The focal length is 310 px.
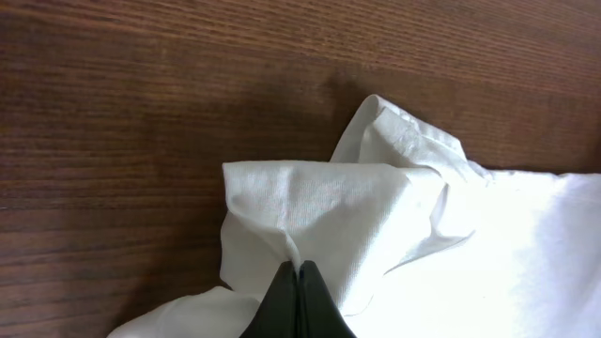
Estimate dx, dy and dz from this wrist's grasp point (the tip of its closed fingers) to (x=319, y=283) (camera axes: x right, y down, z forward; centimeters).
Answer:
(0.5, -0.5, -1.8)

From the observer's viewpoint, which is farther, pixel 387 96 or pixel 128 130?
pixel 387 96

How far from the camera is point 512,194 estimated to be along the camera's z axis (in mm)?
198

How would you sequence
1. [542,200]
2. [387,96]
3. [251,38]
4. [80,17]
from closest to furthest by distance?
[80,17] → [251,38] → [387,96] → [542,200]

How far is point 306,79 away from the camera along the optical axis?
13.5cm

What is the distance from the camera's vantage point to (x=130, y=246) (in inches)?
4.46

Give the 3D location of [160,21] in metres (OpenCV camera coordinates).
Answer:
(-0.052, -0.054, 0.110)

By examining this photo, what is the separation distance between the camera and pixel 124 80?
108 mm

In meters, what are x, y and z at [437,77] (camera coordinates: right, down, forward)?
(0.073, -0.050, 0.165)

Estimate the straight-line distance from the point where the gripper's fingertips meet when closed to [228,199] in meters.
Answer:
0.040

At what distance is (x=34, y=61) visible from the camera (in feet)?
0.319

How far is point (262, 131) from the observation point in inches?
5.10

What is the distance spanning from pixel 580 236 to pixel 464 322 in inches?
5.15

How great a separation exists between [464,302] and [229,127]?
0.597ft

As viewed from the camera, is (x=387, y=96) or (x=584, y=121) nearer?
(x=387, y=96)

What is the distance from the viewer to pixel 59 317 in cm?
10.6

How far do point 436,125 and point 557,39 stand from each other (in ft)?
0.403

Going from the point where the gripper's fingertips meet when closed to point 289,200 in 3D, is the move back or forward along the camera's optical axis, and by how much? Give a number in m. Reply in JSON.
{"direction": "forward", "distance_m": 0.022}

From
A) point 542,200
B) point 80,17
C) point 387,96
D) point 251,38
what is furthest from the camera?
point 542,200

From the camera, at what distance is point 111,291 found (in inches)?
4.42

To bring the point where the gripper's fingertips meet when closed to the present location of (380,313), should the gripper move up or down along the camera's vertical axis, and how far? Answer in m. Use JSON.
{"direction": "down", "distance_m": 0.045}

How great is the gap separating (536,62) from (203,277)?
23.8 cm

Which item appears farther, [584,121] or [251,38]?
[584,121]

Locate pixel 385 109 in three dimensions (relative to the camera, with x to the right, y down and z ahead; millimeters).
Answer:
(38, -28, 139)

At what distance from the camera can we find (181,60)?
114 millimetres

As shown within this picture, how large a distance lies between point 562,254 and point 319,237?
0.225m

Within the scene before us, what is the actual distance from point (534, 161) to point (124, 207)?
0.246 meters
